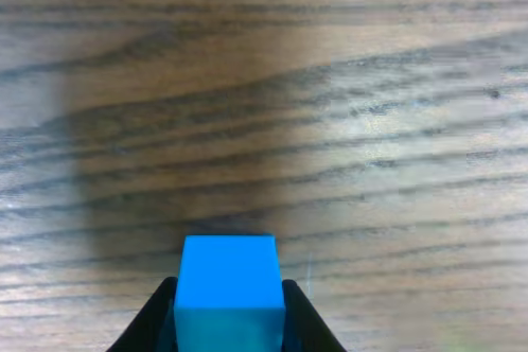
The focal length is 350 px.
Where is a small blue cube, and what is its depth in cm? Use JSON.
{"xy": [230, 306], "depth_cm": 7.6}
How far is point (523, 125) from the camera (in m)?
0.082
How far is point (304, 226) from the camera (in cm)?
9.7
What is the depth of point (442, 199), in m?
0.092
